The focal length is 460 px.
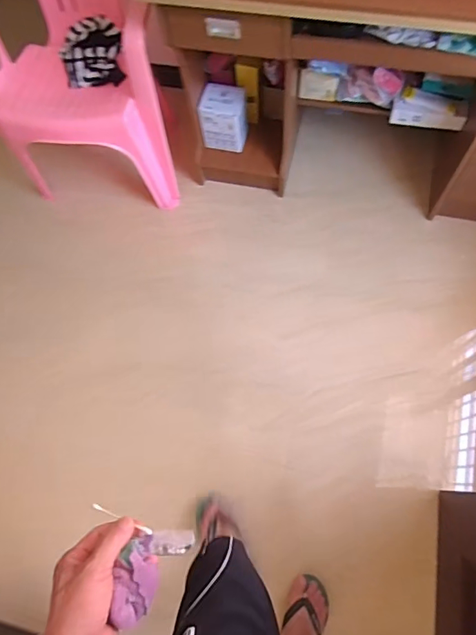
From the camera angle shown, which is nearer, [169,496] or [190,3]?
[190,3]

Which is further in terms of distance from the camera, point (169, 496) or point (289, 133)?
point (169, 496)

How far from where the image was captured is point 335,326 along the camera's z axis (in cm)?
181.1

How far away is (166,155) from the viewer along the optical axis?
146.2 cm

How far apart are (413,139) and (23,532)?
71.75 inches

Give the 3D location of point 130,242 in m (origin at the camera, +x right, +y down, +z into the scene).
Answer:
(-0.441, -0.306, 1.872)

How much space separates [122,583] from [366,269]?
1493mm

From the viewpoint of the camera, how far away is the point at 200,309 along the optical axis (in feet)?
6.378

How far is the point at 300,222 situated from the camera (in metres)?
1.718

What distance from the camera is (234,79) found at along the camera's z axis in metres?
1.443

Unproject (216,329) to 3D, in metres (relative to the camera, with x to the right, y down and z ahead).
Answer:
(-0.092, 0.051, 1.935)

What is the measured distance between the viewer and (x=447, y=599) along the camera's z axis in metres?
1.077

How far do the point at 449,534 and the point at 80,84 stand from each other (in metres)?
1.582

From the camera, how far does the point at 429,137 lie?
4.708 ft

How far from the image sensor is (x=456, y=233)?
1.512 m

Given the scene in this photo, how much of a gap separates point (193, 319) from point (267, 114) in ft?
2.806

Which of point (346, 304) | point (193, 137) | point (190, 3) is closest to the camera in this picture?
point (190, 3)

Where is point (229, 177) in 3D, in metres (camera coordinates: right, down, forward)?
(-0.031, -0.504, 1.636)

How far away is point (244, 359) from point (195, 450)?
412 millimetres

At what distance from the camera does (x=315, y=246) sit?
68.92 inches

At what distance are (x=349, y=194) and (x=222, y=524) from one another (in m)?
1.160

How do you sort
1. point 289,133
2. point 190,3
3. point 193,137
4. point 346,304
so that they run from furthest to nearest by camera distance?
1. point 346,304
2. point 193,137
3. point 289,133
4. point 190,3
